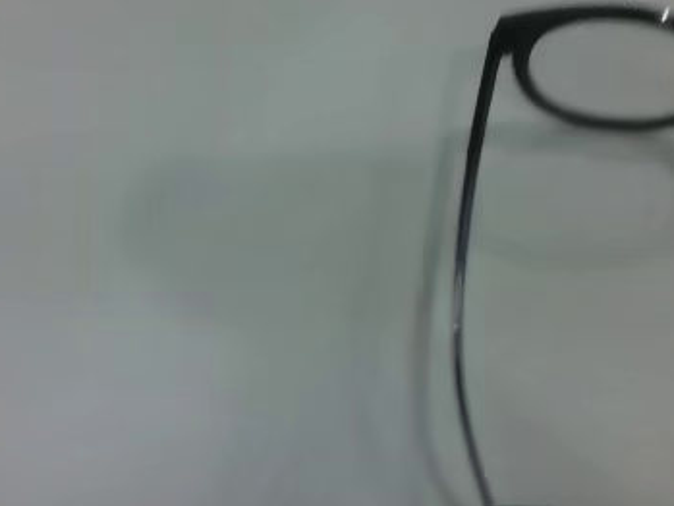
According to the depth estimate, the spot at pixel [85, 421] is 14 inches from the camera.
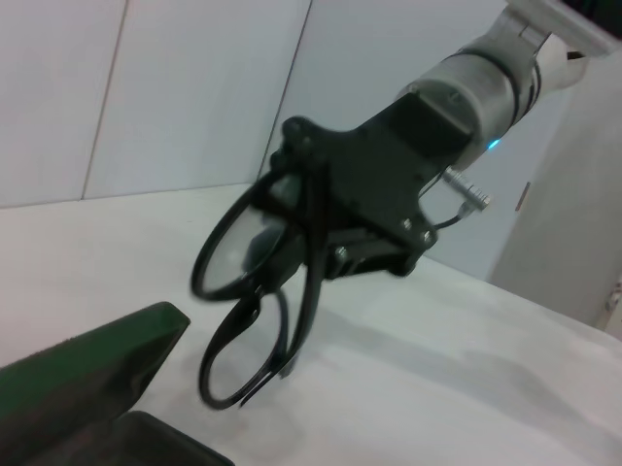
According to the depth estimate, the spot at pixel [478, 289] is 31 inches from the camera.
